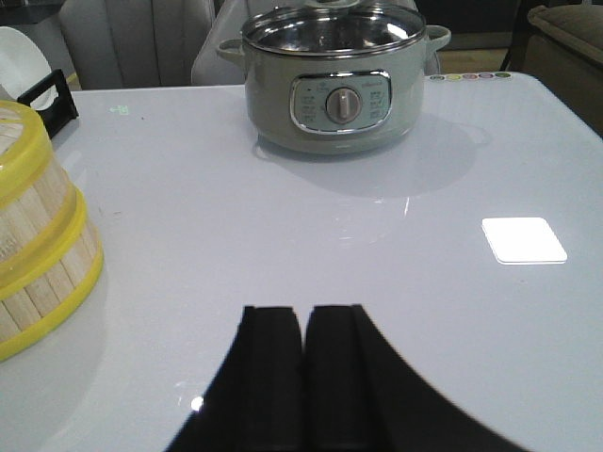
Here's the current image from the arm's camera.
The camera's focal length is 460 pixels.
How far does pixel [589, 23] lie from the point of view of this shot in centimeters? Format: JSON
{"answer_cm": 130.5}

What's the depth to pixel [378, 82] in centimeters? Format: JSON
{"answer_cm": 53.4}

Seen from the camera, which is farther off, pixel [423, 412] or pixel [73, 30]? Format: JSON
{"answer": "pixel [73, 30]"}

Which sits in front relative to the camera, pixel [315, 129] or pixel [600, 296]? Format: JSON
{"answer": "pixel [600, 296]"}

need distance pixel [378, 82] to pixel [600, 296]
Give it in centimeters. Format: JSON
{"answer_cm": 30.8}

